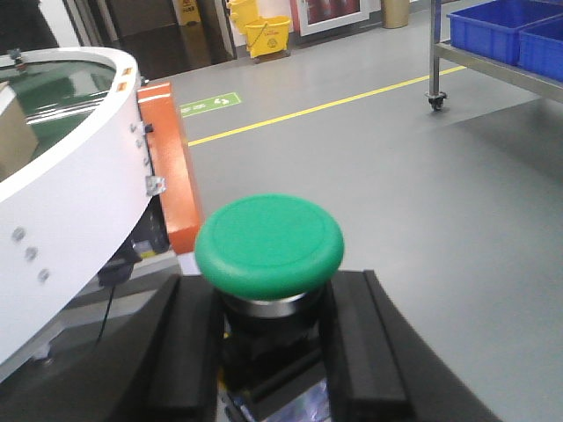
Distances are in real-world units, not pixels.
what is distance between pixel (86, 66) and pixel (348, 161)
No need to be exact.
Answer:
1.28 metres
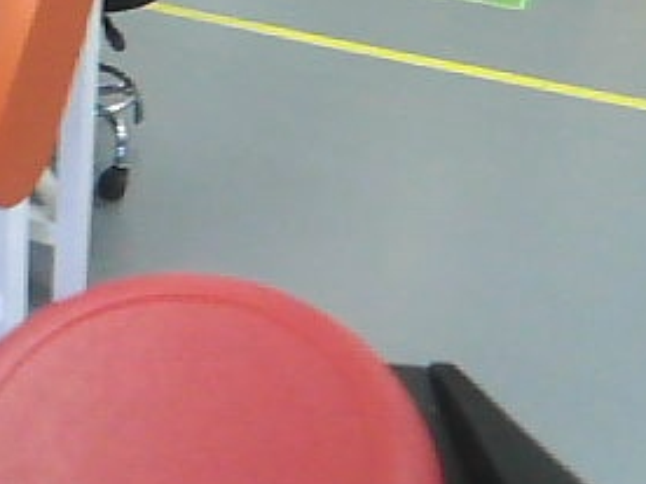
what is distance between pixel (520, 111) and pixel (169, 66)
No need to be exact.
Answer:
0.80 metres
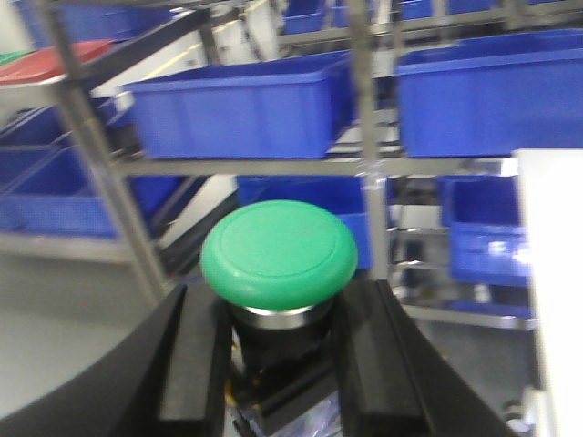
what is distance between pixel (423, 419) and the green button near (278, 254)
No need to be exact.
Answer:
0.04 metres
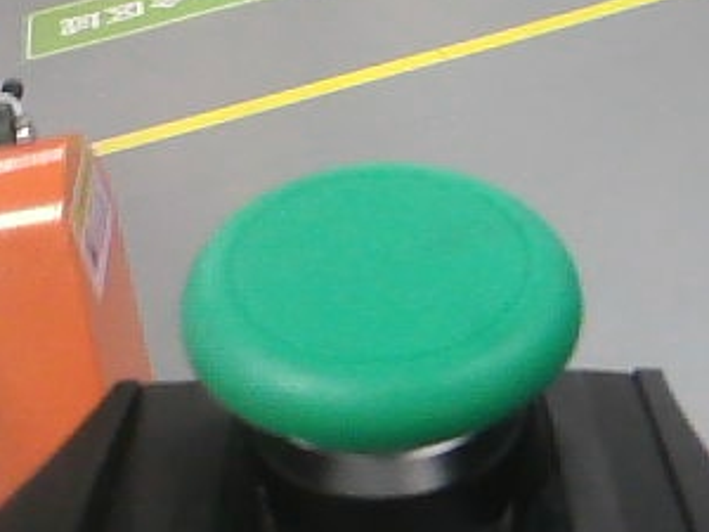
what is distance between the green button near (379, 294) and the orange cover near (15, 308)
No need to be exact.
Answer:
0.55 metres
